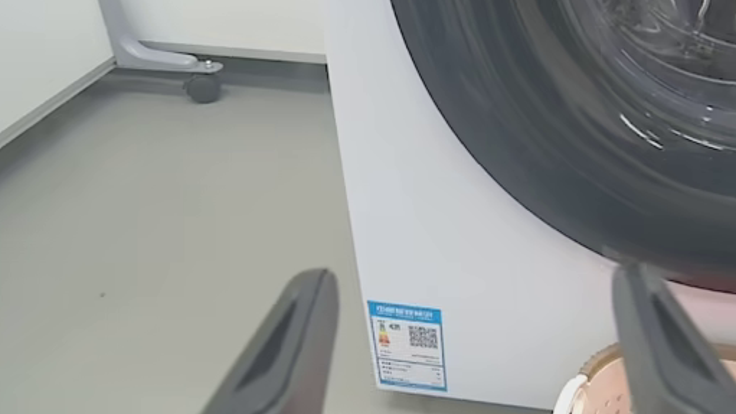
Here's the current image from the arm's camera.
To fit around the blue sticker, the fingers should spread 2.5 inches.
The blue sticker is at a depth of 23.3 inches.
